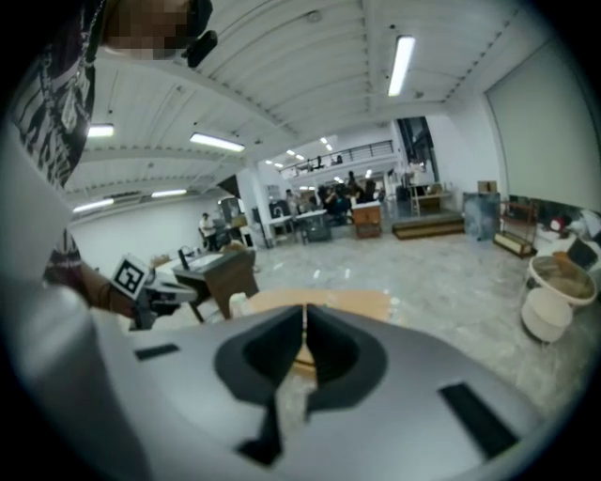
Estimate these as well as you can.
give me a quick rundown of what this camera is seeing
A fisheye view over a gripper looks out across a large white room with a shiny floor and ceiling strip lights. Desks and a group of people are in the background, with pale round containers on the right. Someone in patterned clothing is close by on the left, near a device carrying a black and white square marker.
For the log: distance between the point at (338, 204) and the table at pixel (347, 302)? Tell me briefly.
Roughly 3.29 meters in a straight line.
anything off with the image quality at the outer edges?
Yes, dark fisheye vignetting.
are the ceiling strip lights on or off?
On.
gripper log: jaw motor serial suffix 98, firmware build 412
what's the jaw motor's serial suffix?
The jaw motor's serial suffix is 98.
